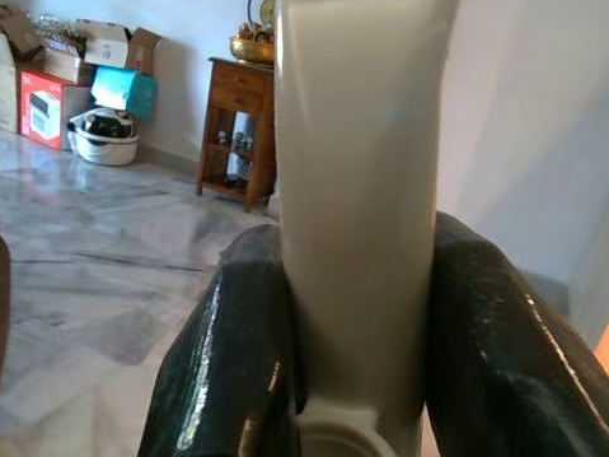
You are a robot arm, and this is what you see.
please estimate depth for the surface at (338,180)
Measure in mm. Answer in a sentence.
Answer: It's roughly 63 mm from the lens.
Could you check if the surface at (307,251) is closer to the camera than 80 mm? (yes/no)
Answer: yes
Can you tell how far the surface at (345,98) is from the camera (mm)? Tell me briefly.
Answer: 63 mm or so.
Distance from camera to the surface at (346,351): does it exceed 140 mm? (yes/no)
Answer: no
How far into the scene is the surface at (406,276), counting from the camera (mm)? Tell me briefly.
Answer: 66 mm from the camera.
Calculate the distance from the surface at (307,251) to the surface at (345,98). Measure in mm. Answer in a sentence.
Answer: That's roughly 19 mm.
